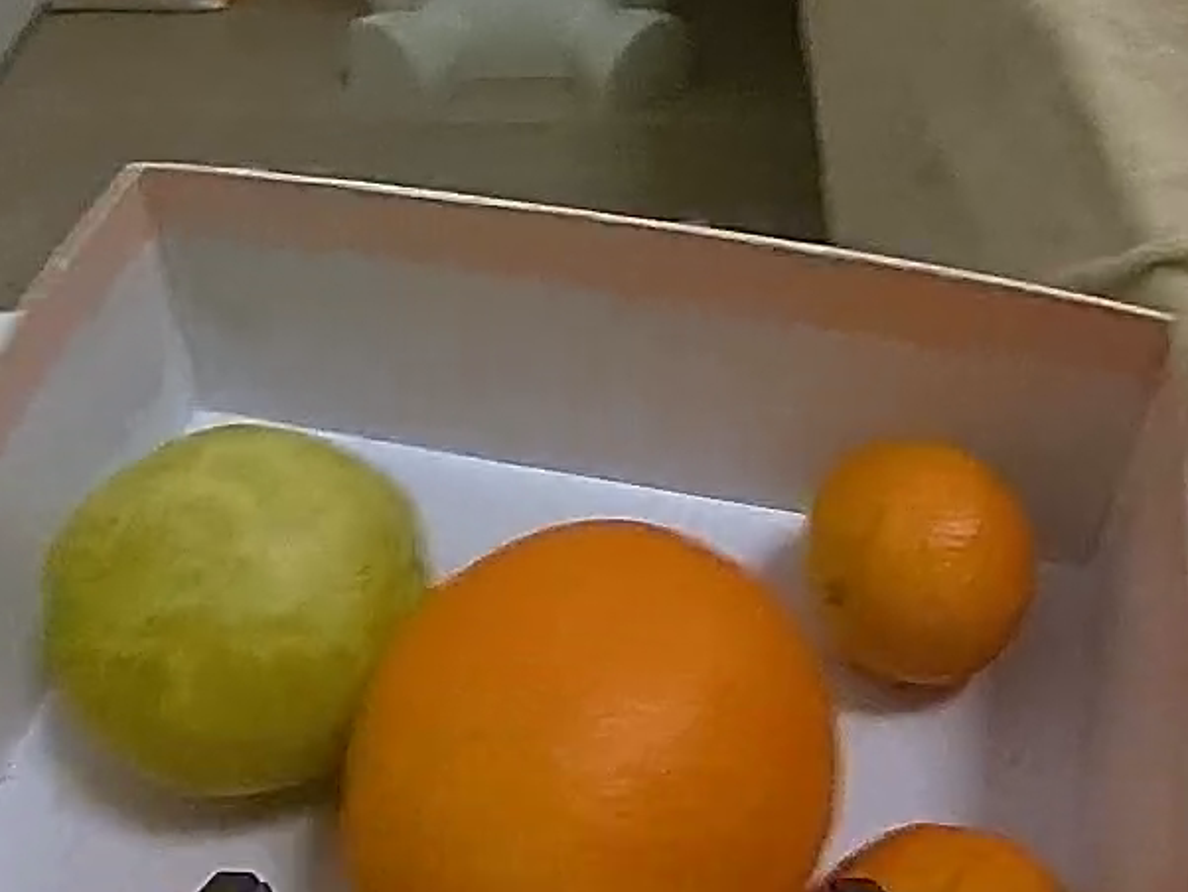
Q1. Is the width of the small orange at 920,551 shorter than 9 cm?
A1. Yes

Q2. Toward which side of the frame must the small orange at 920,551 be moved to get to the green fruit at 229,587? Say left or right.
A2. Left

